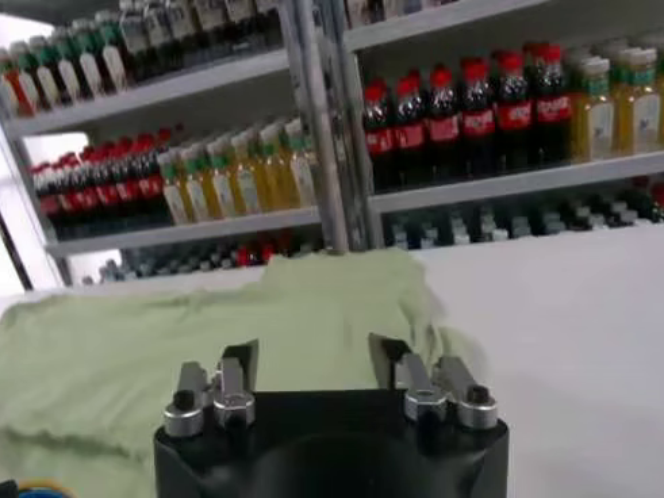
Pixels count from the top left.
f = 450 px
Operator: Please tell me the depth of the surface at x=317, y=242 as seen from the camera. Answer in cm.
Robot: About 128.3 centimetres.
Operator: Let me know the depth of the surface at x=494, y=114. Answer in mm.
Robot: About 961 millimetres.
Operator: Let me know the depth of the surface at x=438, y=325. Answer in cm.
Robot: About 37.2 centimetres.
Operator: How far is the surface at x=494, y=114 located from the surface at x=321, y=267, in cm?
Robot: About 63.2 centimetres.
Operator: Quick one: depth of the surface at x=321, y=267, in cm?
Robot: About 53.3 centimetres.
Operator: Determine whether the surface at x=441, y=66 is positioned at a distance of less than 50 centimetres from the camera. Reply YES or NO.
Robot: NO.
